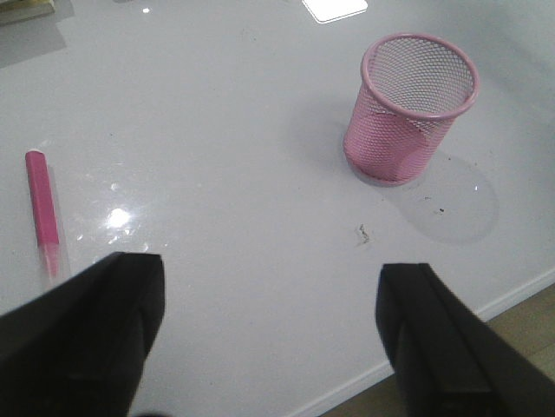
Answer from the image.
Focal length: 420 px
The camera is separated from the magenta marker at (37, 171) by 36.7 centimetres.
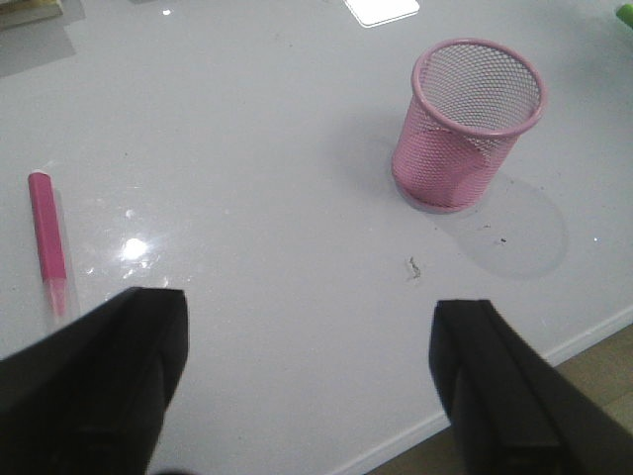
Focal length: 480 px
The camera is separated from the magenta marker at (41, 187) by 37.0 centimetres.
